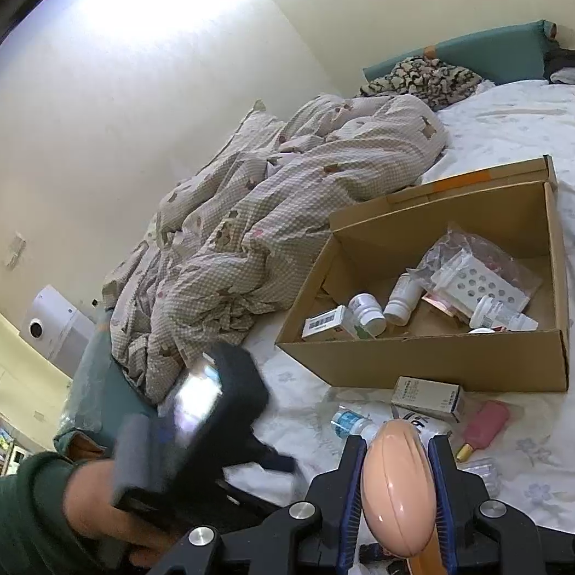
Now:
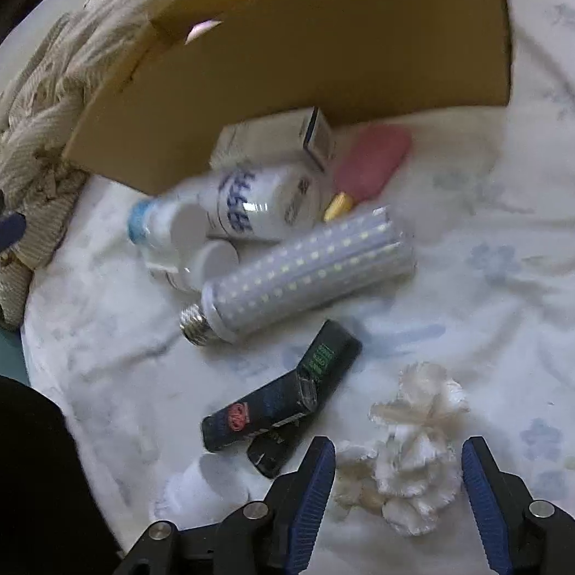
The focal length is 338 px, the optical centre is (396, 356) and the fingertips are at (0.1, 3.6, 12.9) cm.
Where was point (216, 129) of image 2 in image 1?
[395, 375]
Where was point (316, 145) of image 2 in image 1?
[457, 410]
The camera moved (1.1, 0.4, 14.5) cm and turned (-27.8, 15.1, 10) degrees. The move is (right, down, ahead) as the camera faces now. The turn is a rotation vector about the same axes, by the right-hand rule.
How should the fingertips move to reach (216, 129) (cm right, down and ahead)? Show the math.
Match in image 1: (395, 375)
Lens distortion: too large to triangulate
Depth by eye ≈ 14.2 cm
Right of the camera ≈ -10.4 cm
Down from the camera ≈ -13.2 cm
Offset = (right, down, depth) − fingertips = (-10.4, -13.2, 14.2) − (0.1, 3.6, 12.9) = (-10.5, -16.8, 1.3) cm
Would closing now pinch that exact spot? no
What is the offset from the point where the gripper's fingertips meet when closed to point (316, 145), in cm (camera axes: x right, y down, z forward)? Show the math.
Match in image 1: (457, 410)
Lens distortion: too large to triangulate
Depth by eye ≈ 13.9 cm
Right of the camera ≈ -3.9 cm
Down from the camera ≈ -10.3 cm
Offset = (right, down, depth) − fingertips = (-3.9, -10.3, 13.9) − (0.1, 3.6, 12.9) = (-4.0, -13.9, 1.0) cm
Would closing now pinch that exact spot? no
